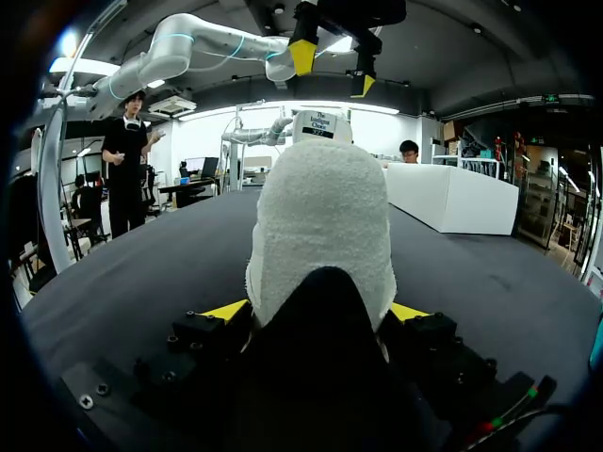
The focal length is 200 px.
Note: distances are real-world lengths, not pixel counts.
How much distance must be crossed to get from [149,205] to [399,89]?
21.443 feet

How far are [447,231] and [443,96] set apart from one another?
501.6cm

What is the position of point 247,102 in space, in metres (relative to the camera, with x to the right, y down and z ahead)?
(-1.690, -3.212, 3.932)

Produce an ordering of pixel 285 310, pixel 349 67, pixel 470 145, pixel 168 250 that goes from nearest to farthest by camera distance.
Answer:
pixel 285 310 → pixel 168 250 → pixel 470 145 → pixel 349 67

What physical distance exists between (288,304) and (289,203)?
3.8cm

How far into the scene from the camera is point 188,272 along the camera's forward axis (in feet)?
0.615

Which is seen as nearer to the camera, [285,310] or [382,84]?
[285,310]

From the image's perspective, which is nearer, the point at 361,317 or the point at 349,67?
the point at 361,317

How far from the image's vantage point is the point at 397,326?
0.080 meters

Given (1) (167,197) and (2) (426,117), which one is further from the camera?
(1) (167,197)

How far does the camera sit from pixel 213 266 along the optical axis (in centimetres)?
20.7

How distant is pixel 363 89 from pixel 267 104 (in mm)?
4976

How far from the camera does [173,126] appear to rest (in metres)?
3.993

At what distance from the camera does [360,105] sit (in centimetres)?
396.9

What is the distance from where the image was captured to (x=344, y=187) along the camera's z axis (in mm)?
74

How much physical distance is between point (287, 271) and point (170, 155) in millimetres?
6228

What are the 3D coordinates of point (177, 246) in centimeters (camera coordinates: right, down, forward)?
(-21.2, 2.2, 25.1)

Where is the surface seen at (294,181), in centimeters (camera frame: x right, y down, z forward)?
(-0.8, -2.0, 7.5)

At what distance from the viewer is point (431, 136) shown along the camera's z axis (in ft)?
13.151

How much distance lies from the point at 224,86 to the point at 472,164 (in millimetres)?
5935

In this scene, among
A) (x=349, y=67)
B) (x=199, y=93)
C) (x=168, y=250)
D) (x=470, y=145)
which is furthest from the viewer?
(x=199, y=93)

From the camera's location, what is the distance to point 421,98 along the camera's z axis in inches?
146.68

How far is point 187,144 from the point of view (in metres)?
4.272
